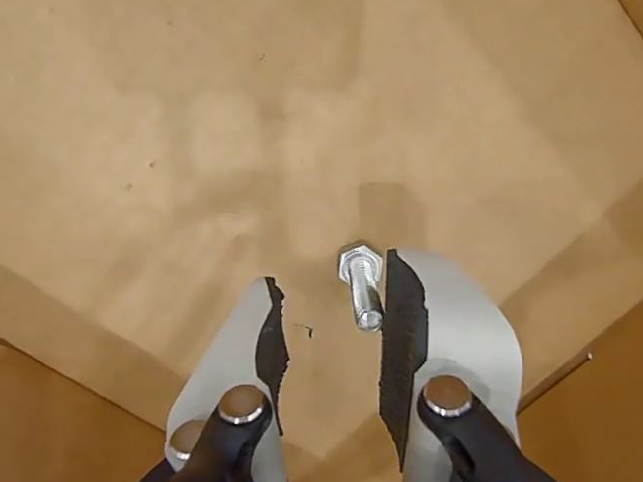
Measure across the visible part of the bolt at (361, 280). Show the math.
Actual size ≈ 2.7 cm
Edge pixels: (361, 243), (361, 330)
Size in the image = 330 − 243 = 87 px
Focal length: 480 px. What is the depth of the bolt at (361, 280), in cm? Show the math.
Depth = focal length × actual size / size in the image = 480 × 2.7 / 87 = 14.9 cm
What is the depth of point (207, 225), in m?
0.147
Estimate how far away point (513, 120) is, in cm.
13.7
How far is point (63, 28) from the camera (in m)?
0.119
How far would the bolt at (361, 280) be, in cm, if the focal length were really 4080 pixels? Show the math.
Depth = focal length × actual size / size in the image = 4080 × 2.7 / 87 = 126.6 cm
